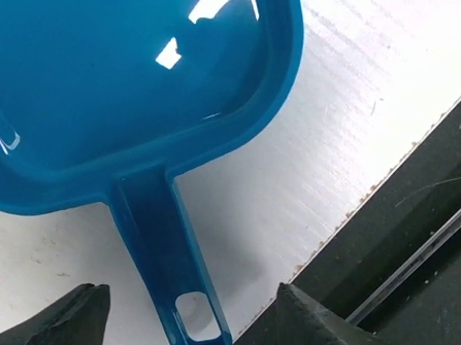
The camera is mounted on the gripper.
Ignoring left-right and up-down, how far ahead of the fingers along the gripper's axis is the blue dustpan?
That'd be 49 millimeters.
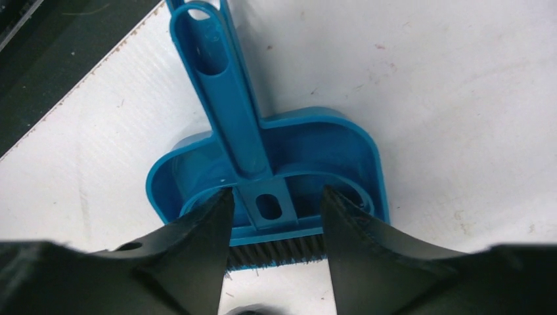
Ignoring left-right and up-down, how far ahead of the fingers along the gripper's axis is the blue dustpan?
That'd be 7 millimeters.
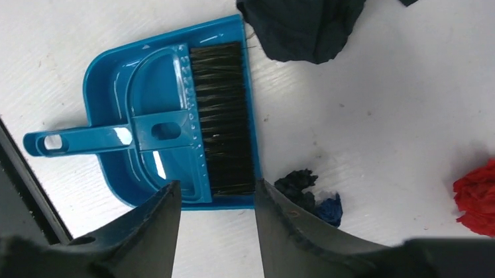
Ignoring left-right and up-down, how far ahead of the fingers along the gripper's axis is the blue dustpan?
That'd be 52 millimeters.
